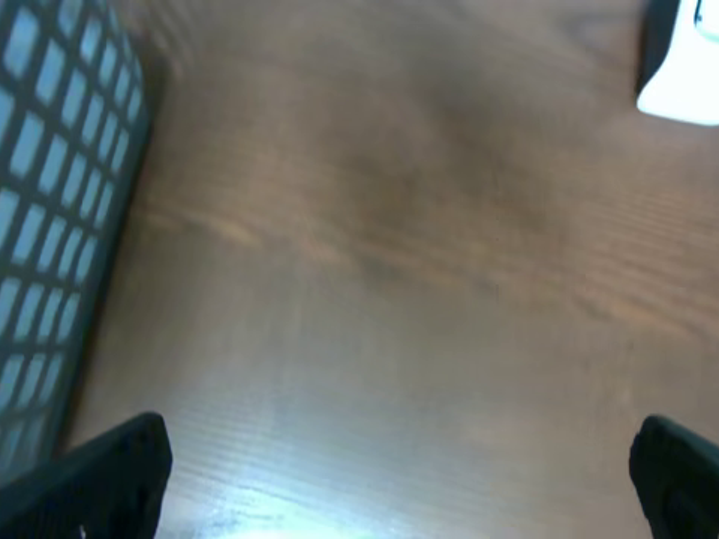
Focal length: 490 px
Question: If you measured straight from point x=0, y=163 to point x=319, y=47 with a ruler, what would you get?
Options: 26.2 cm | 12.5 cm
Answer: 26.2 cm

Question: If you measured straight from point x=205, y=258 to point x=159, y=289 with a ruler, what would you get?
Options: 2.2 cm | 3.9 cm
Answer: 3.9 cm

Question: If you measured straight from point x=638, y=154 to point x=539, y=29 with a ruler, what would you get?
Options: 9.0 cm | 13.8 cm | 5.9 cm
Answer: 13.8 cm

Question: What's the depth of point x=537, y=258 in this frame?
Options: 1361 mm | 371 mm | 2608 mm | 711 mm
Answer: 371 mm

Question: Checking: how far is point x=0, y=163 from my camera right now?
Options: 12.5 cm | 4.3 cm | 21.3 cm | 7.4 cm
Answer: 21.3 cm

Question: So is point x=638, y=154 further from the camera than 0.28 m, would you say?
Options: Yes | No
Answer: Yes

